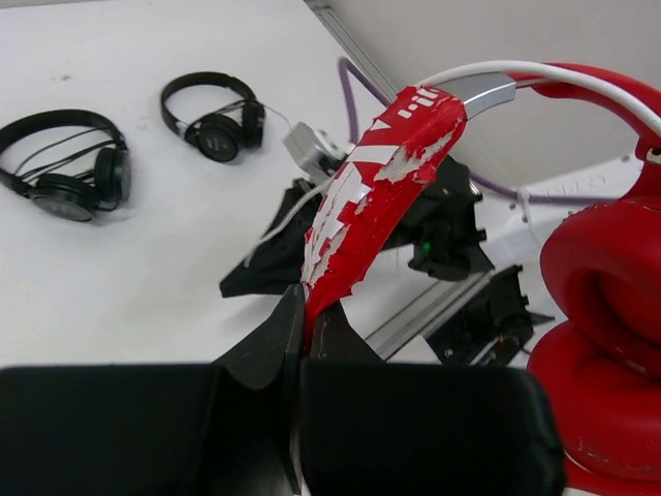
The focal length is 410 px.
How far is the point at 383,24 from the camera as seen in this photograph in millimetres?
868

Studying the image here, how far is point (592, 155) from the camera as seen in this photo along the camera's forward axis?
26.69 inches

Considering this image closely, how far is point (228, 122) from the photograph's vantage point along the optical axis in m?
0.569

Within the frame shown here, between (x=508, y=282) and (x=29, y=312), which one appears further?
(x=508, y=282)

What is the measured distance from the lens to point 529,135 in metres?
0.742

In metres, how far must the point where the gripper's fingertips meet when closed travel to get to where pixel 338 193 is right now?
0.050

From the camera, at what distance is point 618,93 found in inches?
4.59

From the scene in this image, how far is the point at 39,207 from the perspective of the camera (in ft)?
1.538

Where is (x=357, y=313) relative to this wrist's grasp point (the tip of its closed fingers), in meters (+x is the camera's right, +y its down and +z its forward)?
(0.046, 0.073, 0.440)

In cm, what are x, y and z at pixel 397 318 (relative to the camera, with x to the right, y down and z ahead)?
(10.0, 10.1, 61.2)

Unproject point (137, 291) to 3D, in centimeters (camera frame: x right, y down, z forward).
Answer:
(-23.3, 4.8, 48.8)

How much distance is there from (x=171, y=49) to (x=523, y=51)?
0.594 meters

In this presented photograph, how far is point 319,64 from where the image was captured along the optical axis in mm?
801

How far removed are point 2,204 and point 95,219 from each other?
0.323ft

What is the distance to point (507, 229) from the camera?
1.262 feet

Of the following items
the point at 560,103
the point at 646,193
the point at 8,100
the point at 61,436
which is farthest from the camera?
the point at 560,103

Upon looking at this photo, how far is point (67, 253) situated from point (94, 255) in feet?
0.093

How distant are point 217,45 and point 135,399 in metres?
0.805

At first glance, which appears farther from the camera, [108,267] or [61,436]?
[108,267]

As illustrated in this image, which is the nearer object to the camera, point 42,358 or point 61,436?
point 61,436

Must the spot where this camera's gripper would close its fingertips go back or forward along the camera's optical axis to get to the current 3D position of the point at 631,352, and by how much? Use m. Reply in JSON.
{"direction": "forward", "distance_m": 0.019}

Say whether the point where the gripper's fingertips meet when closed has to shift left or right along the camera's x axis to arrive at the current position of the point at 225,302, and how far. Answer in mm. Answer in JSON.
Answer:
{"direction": "left", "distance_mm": 129}

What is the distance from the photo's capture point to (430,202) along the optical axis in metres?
0.350

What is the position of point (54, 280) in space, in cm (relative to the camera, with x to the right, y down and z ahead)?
(-31.6, 3.3, 45.9)

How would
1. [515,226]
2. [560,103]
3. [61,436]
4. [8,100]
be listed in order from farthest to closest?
[560,103] > [8,100] > [515,226] > [61,436]

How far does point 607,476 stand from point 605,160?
0.650 meters

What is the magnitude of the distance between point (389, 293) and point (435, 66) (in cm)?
49.8
